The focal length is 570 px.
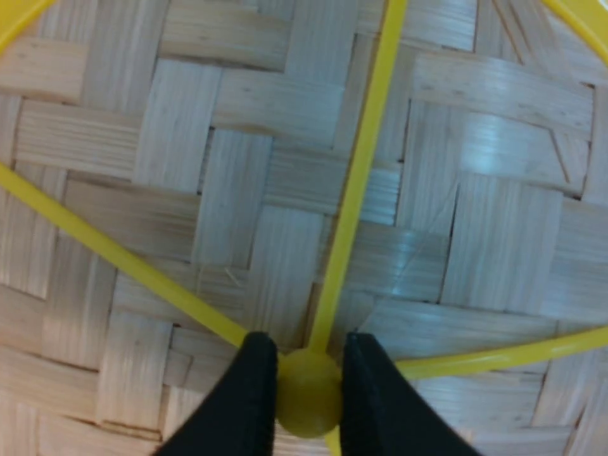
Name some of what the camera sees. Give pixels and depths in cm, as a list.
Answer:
- lid (174, 190): 12.3 cm

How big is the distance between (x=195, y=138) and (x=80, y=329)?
0.166 ft

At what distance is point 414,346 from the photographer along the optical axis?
4.71 inches

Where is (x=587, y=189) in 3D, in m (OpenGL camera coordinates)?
(0.059, 0.008, -0.122)

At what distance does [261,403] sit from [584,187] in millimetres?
81

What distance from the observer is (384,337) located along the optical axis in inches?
4.69

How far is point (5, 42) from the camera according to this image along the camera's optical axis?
4.83 inches

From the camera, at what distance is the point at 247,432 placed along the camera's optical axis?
0.08 m

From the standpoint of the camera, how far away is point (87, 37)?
122 millimetres

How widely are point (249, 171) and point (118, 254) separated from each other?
0.114ft

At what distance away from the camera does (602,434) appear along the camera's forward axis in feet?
0.42

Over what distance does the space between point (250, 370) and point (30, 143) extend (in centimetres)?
7.2

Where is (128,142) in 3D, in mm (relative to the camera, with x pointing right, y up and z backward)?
(-38, 18, -124)

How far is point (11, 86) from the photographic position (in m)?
0.13

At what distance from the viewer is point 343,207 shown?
11.9 cm
